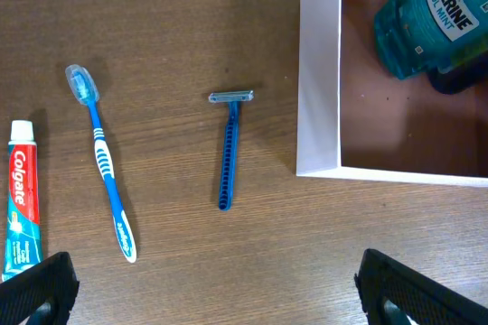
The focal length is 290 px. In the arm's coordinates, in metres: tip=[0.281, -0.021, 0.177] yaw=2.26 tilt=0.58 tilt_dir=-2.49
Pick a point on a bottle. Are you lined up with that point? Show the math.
Bottle: at (427, 28)
Where the gripper would land: (212, 223)
Offset right in the picture ≈ 0.176 m
Offset up in the picture ≈ 0.167 m
Picture right, in the arm's axes = (cos(yaw), sin(yaw)) = (cos(2.26), sin(2.26)) = (-0.636, 0.772)
Picture up, in the arm's axes = (-sin(yaw), cos(yaw)) = (-0.772, -0.636)
Move = offset right × picture right + offset up × picture up = 0.176 × (-0.636, 0.772) + 0.167 × (-0.772, -0.636) = (-0.241, 0.030) m
New position = tip + move = (0.281, -0.021) + (-0.241, 0.030) = (0.040, 0.009) m
Distance to move = √((-0.241)² + 0.030²) = 0.243 m
Lined up (within 0.02 m)? 0.243 ≥ 0.02, so no
